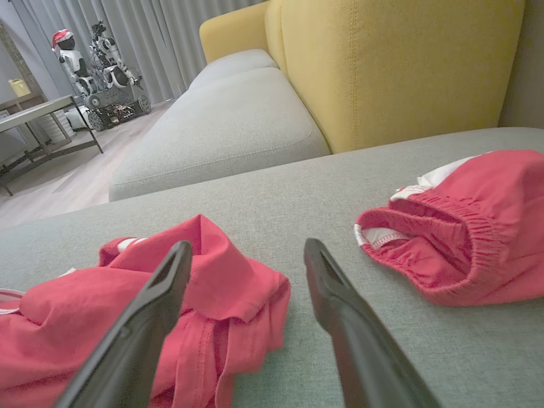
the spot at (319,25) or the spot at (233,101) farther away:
The spot at (233,101).
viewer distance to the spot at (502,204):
193 millimetres.
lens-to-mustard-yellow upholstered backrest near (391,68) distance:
514 millimetres.
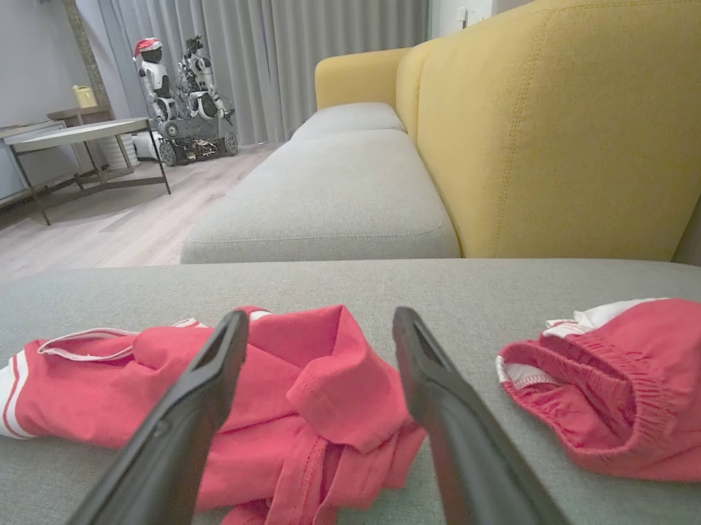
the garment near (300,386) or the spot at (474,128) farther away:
The spot at (474,128).
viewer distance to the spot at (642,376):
215 millimetres.
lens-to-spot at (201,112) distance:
3219 millimetres.
